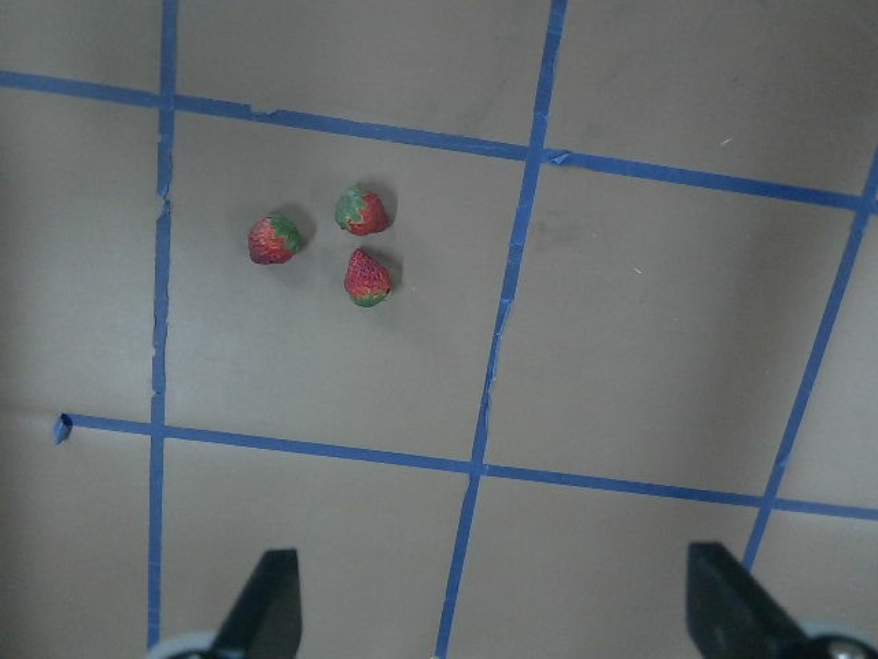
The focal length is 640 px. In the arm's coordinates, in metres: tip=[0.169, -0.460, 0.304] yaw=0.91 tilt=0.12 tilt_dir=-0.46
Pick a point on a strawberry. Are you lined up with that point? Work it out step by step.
Strawberry: at (366, 280)
Where the gripper would land: (450, 316)
Error right in the image ≈ -0.056 m
Error up in the image ≈ 0.031 m
Image right, in the arm's axes = (cos(yaw), sin(yaw)) = (cos(0.91), sin(0.91)) = (0.614, 0.790)
Image up, in the arm's axes = (-sin(yaw), cos(yaw)) = (-0.790, 0.614)
Move = error right · image right + error up · image up = -0.056 · (0.614, 0.790) + 0.031 · (-0.790, 0.614) = (-0.059, -0.025) m
Target = tip + move = (0.169, -0.460) + (-0.059, -0.025) = (0.110, -0.485) m
Length of the move = √((-0.059)² + (-0.025)²) = 0.064 m
Lined up (within 0.02 m)? 0.064 ≥ 0.02, so no
